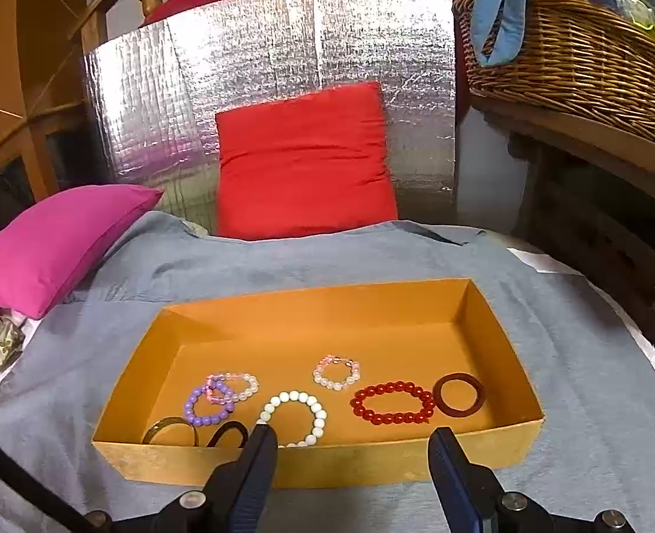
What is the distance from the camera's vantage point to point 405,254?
1.853ft

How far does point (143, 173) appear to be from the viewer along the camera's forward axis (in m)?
0.921

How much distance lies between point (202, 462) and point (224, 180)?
2.288ft

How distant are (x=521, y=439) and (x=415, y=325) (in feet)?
0.666

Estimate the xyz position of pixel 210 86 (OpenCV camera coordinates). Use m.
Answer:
(-0.306, -0.488, 0.812)

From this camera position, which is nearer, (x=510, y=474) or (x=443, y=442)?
(x=443, y=442)

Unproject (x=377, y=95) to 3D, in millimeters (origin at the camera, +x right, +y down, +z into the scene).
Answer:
(114, -434, 806)

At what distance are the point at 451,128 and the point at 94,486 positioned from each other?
0.991 m

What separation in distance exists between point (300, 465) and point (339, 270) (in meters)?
0.346

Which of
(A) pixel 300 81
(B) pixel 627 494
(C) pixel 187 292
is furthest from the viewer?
(A) pixel 300 81

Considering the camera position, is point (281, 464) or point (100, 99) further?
point (100, 99)

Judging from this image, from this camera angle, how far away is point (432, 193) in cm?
94.4

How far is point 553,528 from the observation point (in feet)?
0.159

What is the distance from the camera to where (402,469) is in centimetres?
21.7

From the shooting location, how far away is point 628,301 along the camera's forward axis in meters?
0.565

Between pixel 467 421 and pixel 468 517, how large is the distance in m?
0.238

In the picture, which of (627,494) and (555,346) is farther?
(555,346)

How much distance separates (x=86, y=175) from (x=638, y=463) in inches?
52.77

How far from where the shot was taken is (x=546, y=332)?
1.133 ft

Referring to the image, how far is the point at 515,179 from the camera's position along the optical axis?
36.05 inches

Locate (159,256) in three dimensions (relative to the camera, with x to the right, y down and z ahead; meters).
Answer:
(-0.300, -0.029, 0.582)

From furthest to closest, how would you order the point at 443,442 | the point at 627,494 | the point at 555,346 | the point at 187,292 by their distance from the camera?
the point at 187,292, the point at 555,346, the point at 627,494, the point at 443,442

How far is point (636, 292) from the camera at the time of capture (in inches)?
21.79
